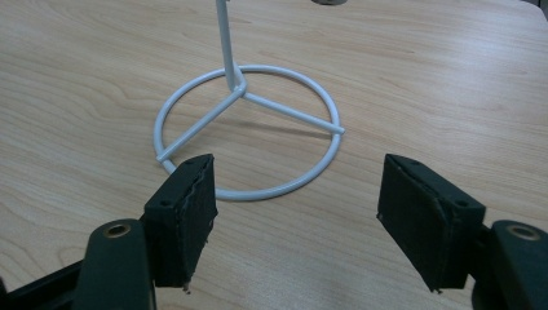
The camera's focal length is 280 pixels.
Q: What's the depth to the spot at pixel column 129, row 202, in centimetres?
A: 16.7 centimetres
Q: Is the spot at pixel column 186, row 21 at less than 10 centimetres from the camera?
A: no
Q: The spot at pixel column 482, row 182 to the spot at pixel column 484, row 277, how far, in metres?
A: 0.139 metres
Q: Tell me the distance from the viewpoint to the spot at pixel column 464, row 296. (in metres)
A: 0.118 metres
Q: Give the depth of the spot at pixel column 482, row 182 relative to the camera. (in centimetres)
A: 17.7 centimetres
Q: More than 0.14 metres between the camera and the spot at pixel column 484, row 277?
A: no
